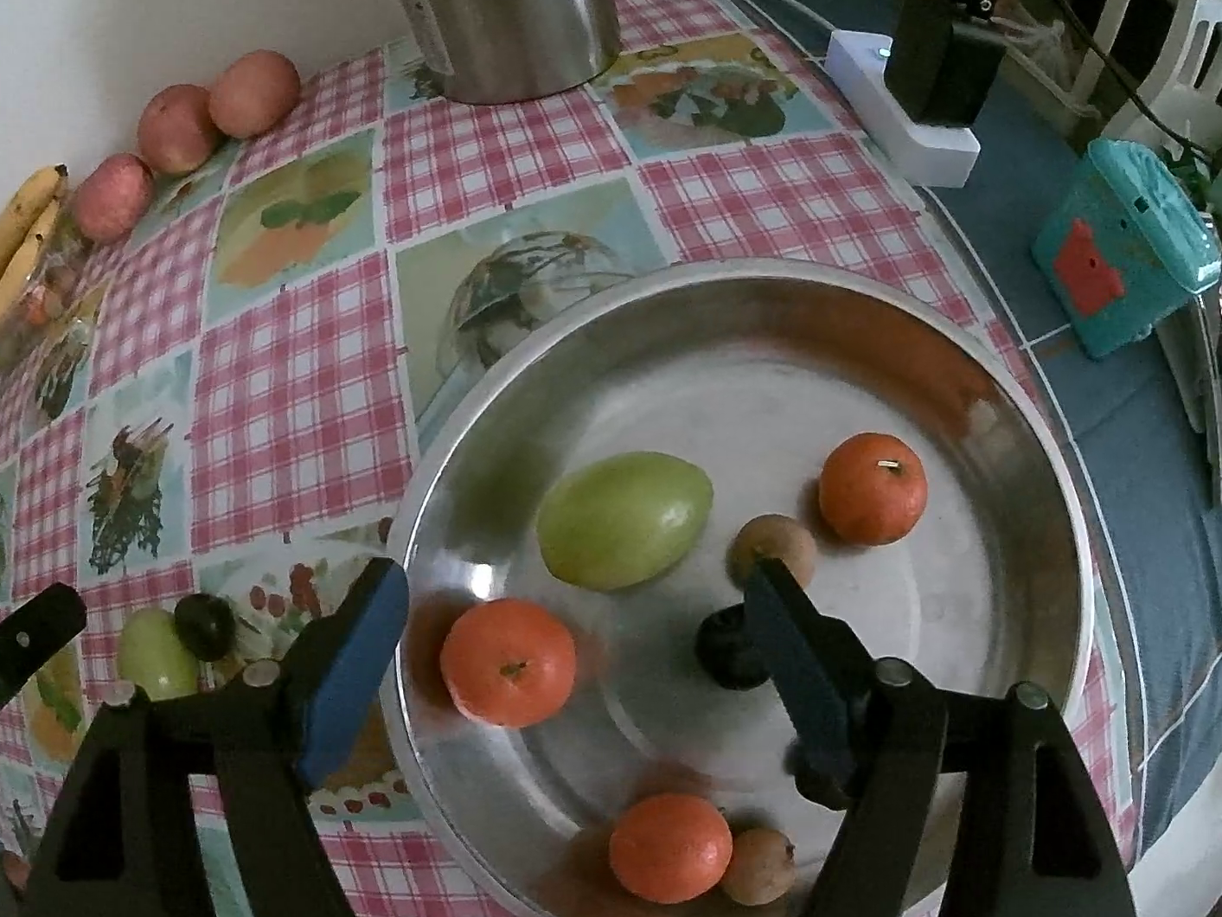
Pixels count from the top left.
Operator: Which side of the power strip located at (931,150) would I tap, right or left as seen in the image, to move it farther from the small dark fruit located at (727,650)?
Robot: Left
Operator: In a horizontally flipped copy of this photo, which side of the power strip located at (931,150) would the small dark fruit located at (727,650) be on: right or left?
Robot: Right
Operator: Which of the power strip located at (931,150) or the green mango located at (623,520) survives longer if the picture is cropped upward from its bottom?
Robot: The power strip
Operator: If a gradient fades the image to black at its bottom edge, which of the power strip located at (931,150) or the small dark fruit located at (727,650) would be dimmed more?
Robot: The small dark fruit
